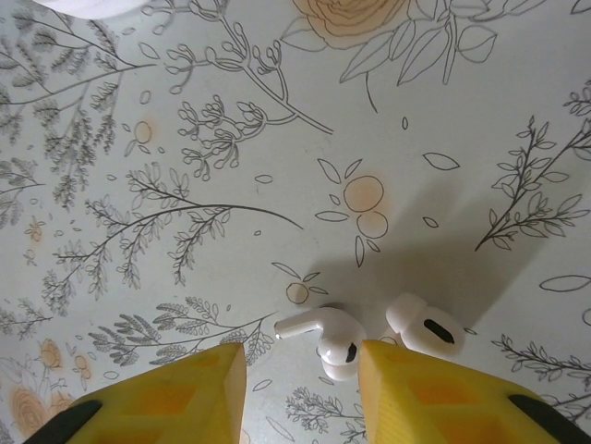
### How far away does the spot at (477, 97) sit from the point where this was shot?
95 millimetres

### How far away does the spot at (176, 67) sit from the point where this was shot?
134 millimetres

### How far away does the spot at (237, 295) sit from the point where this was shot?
139 millimetres

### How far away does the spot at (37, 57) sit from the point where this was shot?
166 millimetres

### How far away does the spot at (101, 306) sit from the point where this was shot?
176 millimetres

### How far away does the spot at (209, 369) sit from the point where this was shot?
76 millimetres

